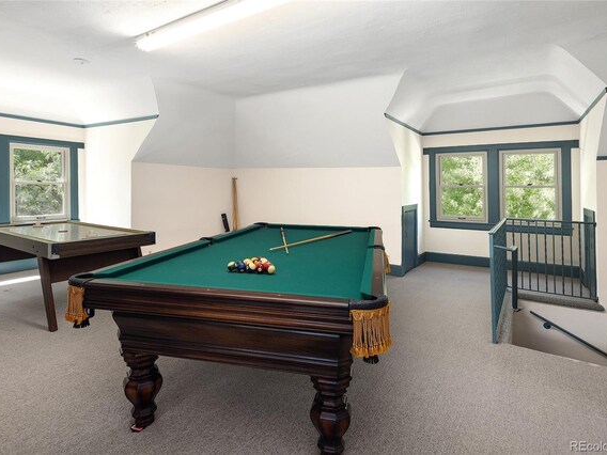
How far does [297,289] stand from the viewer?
1651 mm

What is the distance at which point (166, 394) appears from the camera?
221 cm

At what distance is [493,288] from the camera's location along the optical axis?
296 cm

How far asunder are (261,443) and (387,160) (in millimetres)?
4296

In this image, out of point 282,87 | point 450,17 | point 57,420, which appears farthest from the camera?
point 282,87

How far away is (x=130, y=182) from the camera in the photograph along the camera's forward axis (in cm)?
513

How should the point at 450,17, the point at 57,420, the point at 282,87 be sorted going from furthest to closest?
the point at 282,87 → the point at 450,17 → the point at 57,420

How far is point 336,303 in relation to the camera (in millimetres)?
1390

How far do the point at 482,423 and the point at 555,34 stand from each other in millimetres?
3391

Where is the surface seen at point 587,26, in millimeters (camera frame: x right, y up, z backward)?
(2427, 1724, -3156)

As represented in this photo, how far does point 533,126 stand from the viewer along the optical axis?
218 inches

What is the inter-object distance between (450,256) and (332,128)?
305 centimetres

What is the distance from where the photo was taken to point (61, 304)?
152 inches

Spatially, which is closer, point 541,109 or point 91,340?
point 91,340

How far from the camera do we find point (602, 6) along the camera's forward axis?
9.33 ft

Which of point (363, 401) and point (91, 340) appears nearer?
point (363, 401)

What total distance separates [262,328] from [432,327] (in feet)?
7.65

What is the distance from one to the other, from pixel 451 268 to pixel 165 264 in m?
4.98

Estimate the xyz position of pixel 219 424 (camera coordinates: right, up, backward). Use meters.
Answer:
(-0.45, -1.06, -1.94)

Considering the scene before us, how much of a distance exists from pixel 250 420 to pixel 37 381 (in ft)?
4.96

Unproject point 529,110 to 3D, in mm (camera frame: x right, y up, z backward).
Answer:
(3337, 1729, -5433)

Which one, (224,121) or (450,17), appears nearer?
(450,17)

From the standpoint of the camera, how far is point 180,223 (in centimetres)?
575
